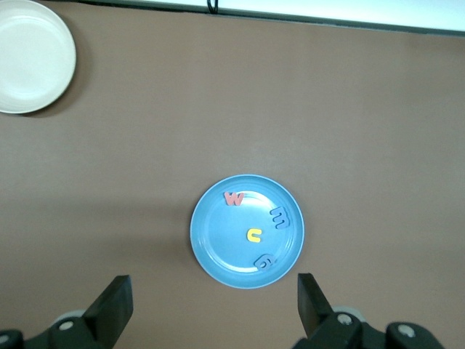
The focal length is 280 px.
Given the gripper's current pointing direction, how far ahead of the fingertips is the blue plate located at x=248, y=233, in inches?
13in along the approach axis.
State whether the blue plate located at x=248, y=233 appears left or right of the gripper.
The blue plate located at x=248, y=233? right.
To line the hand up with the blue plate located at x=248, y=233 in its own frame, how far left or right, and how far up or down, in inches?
Go 2in right and 3in down.
